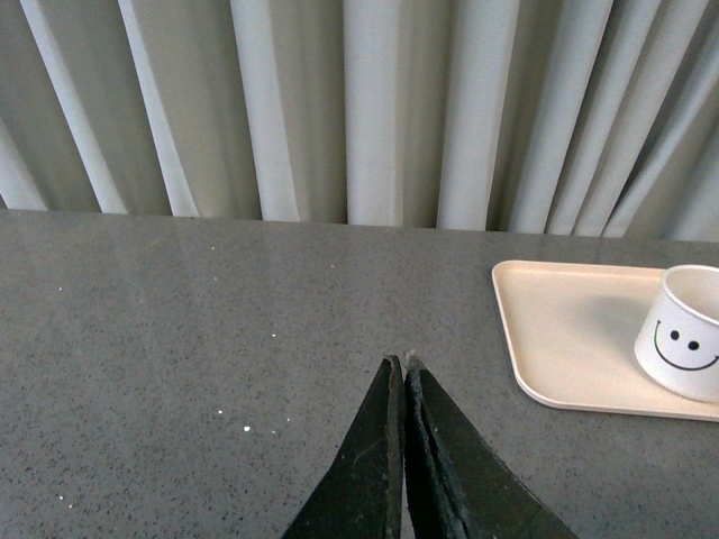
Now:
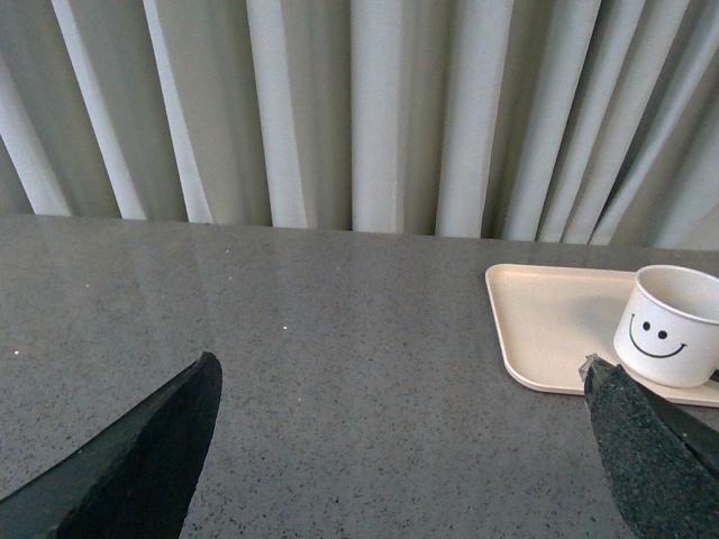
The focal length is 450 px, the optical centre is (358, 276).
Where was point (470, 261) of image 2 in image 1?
[474, 256]
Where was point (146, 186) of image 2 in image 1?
[126, 178]
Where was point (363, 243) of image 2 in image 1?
[359, 237]
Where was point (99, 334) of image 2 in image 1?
[70, 344]
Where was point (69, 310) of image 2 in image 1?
[38, 317]
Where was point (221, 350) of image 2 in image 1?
[203, 362]
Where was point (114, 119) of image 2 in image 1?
[86, 105]
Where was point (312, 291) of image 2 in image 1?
[304, 292]
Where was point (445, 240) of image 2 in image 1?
[447, 234]
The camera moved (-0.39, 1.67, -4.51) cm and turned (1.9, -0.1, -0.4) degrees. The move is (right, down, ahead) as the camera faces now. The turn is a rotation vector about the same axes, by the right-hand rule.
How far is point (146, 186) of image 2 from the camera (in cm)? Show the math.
In image 1: (126, 178)
Lens distortion: small
Corrected for the turn = (126, 178) rotated by (-1.9, 0.1, 0.4) degrees = (129, 192)
Disparity in x = 129 - 146 = -17 px
Pixels from centre = 129 - 358 = -229 px
Depth = (focal length * move right - pixels from centre * move ahead) / disparity = (450 * (-0.39) - (-229) * (-4.51)) / (-17) = (-175.5 - 1032.79) / (-17) = -1208.29 / (-17) = 71.1 cm
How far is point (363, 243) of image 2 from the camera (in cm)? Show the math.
In image 1: (359, 237)
Lens distortion: small
Corrected for the turn = (359, 237) rotated by (-1.9, 0.1, 0.4) degrees = (360, 252)
Disparity in y = 252 - 243 = 9 px, too small to triangulate
Estimated depth ~ 68.2 cm
